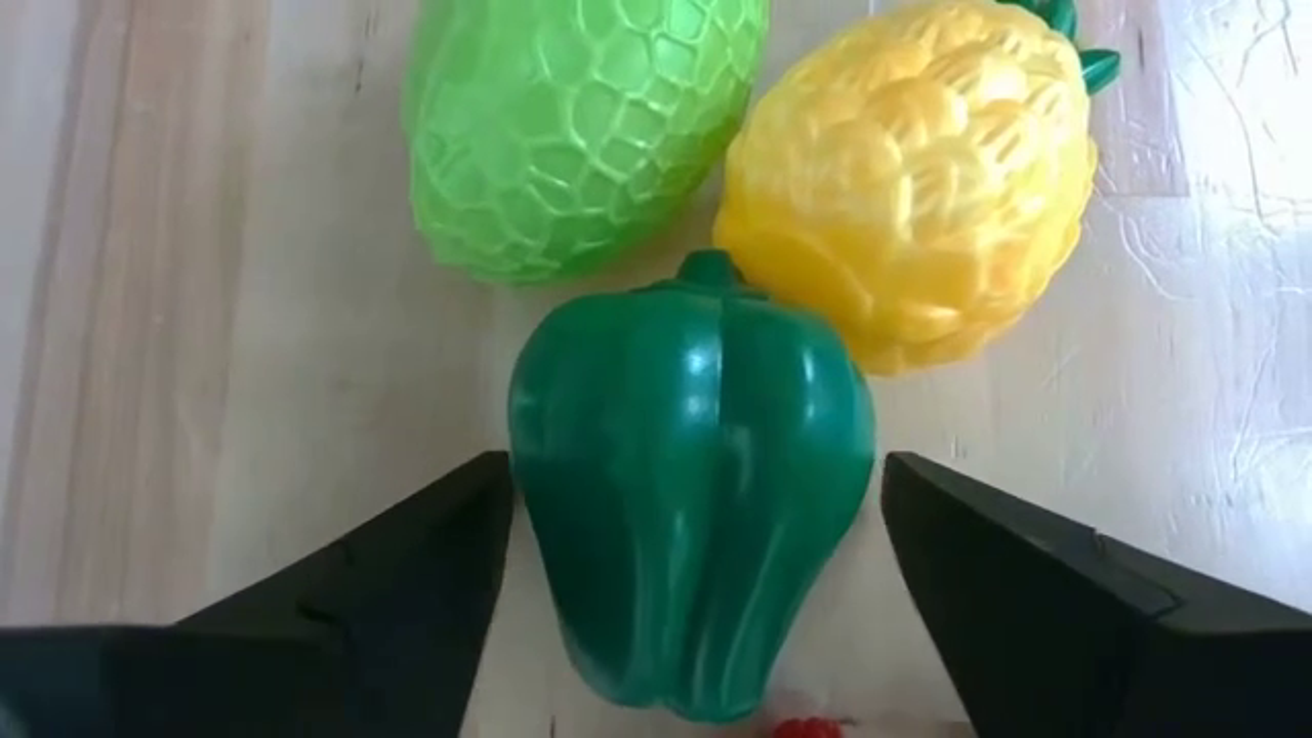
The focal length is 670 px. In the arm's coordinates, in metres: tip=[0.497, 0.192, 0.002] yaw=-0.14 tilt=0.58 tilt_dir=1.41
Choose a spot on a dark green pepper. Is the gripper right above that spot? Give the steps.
Dark green pepper: at (693, 411)
Going straight down, the gripper lands at: (714, 480)
Gap right in the picture ≈ -0.006 m
Gap up in the picture ≈ 0.005 m
Picture right, in the arm's axes = (cos(yaw), sin(yaw)) = (cos(-0.14), sin(-0.14)) = (0.990, -0.140)
Picture up, in the arm's axes = (-sin(yaw), cos(yaw)) = (0.140, 0.990)
Move = gap right * picture right + gap up * picture up = -0.006 * (0.990, -0.140) + 0.005 * (0.140, 0.990) = (-0.005, 0.006) m
New position = tip + move = (0.497, 0.192) + (-0.005, 0.006) = (0.492, 0.198) m
Length of the move = sqrt((-0.005)^2 + 0.006^2) = 0.008 m
Lined up (within 0.02 m)? 0.008 < 0.02, so yes
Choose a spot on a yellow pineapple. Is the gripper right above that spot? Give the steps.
Yellow pineapple: at (909, 183)
Going straight down, the gripper lands at: (714, 480)
Gap right in the picture ≈ 0.019 m
Gap up in the picture ≈ 0.030 m
Picture right, in the arm's axes = (cos(yaw), sin(yaw)) = (cos(-0.14), sin(-0.14)) = (0.990, -0.140)
Picture up, in the arm's axes = (-sin(yaw), cos(yaw)) = (0.140, 0.990)
Move = gap right * picture right + gap up * picture up = 0.019 * (0.990, -0.140) + 0.030 * (0.140, 0.990) = (0.023, 0.027) m
New position = tip + move = (0.497, 0.192) + (0.023, 0.027) = (0.520, 0.219) m
Length of the move = sqrt(0.023^2 + 0.027^2) = 0.035 m
Lined up (within 0.02 m)? 0.035 >= 0.02, so no
